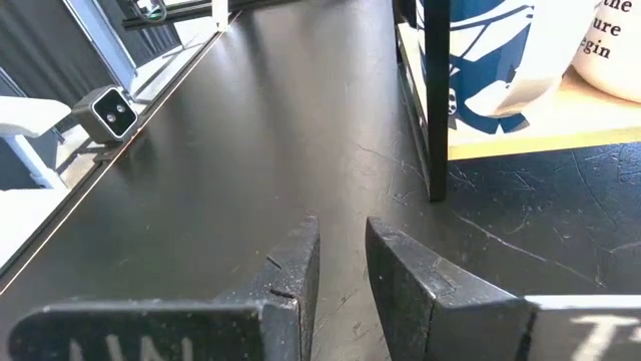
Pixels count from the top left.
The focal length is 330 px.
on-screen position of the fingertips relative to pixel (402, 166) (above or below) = below
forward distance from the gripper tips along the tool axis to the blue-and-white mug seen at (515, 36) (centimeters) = 6.0
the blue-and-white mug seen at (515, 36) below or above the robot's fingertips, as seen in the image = above
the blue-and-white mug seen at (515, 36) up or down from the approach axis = up
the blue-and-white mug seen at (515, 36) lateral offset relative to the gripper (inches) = 3.0 to the right
